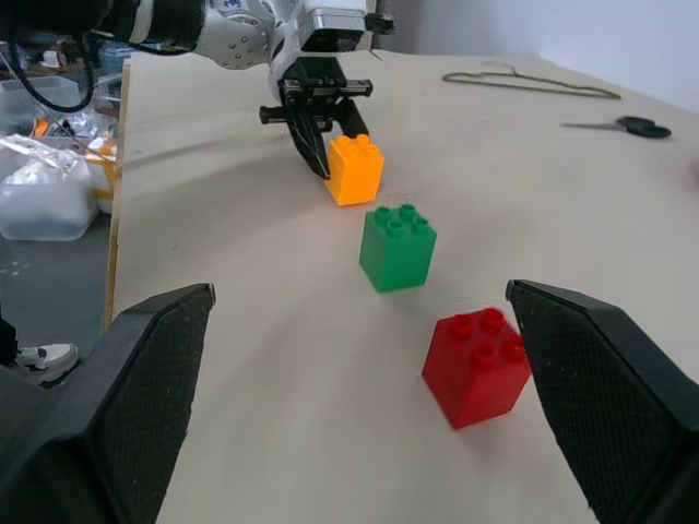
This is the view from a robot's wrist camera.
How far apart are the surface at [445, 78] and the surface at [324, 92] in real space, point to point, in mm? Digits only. 411
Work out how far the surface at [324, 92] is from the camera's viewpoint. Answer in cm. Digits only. 36.0
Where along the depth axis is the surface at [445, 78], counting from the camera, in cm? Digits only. 69.4
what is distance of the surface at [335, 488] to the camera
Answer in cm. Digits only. 16.5
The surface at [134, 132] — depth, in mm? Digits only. 417
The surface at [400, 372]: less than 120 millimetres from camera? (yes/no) no
